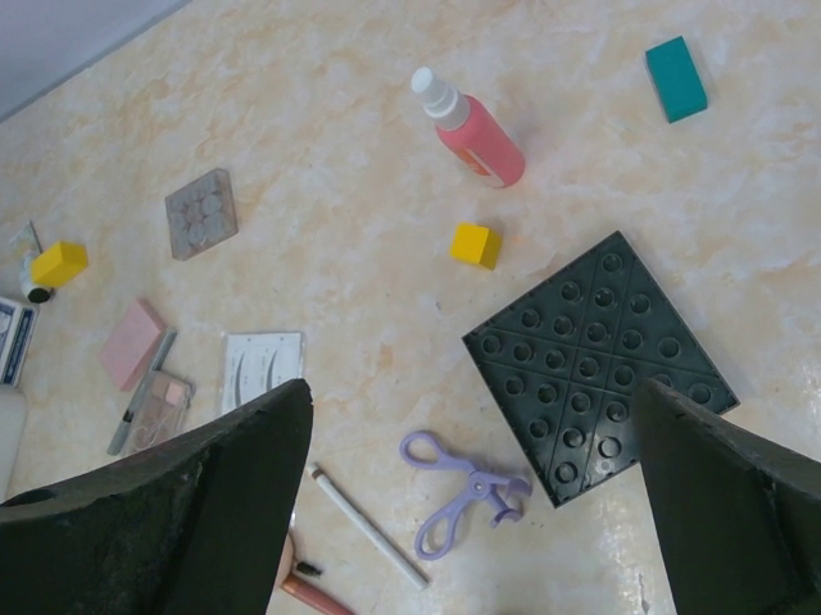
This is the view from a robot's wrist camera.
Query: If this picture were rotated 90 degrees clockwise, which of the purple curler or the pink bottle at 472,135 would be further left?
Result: the purple curler
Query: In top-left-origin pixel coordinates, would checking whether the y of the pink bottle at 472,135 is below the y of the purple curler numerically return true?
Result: yes
